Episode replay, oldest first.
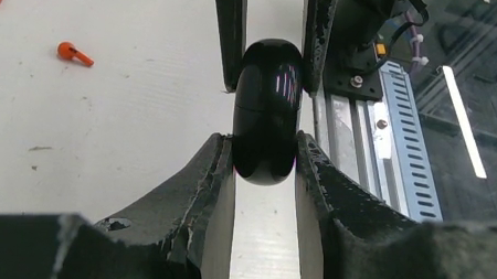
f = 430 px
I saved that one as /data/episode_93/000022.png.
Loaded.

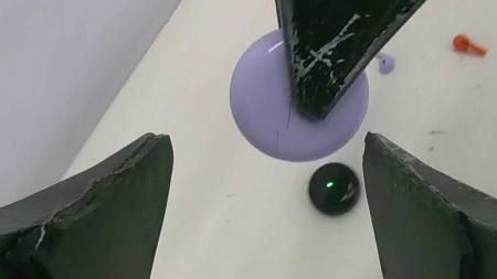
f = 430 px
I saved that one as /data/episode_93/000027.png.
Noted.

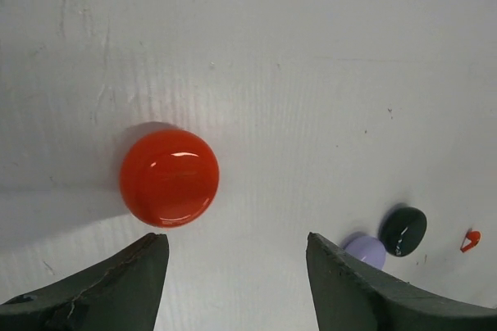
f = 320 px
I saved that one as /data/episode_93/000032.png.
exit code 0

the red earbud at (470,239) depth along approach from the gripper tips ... 0.148 meters
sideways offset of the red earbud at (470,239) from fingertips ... 0.305 meters to the right
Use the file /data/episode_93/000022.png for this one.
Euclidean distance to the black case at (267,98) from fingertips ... 0.026 meters
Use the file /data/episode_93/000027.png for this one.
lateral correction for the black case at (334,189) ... 0.060 meters to the right
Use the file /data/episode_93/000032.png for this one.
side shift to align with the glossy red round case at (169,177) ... 0.030 meters to the left
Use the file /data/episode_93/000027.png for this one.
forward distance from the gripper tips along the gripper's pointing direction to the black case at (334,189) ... 0.096 meters
